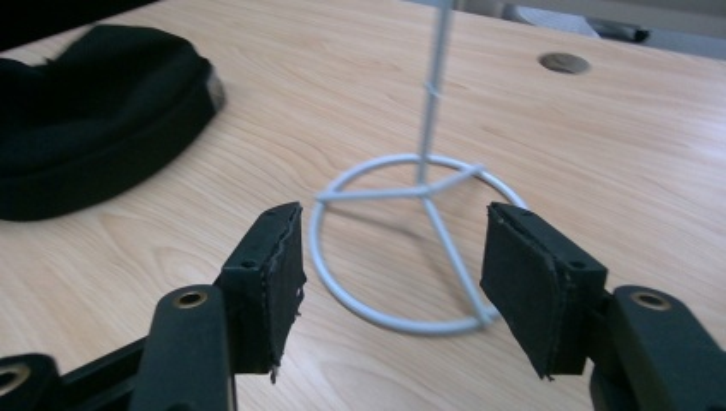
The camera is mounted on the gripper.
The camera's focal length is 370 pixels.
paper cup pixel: no paper cup in view
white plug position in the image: not found
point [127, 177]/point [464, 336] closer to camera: point [464, 336]
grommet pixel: [564, 60]
